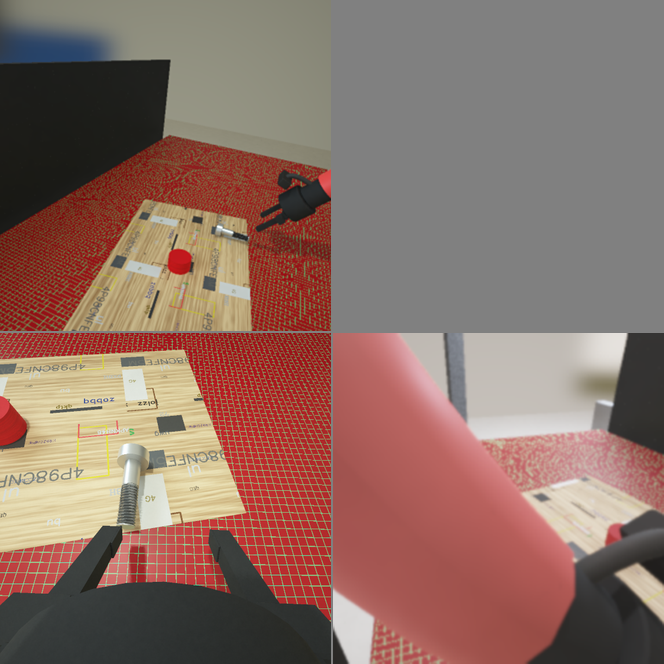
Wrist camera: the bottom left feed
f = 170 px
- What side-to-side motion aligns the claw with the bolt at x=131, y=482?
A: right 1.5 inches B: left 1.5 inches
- B
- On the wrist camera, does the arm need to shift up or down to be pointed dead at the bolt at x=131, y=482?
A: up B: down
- A
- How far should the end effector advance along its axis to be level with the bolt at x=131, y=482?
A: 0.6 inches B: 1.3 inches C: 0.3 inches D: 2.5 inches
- D
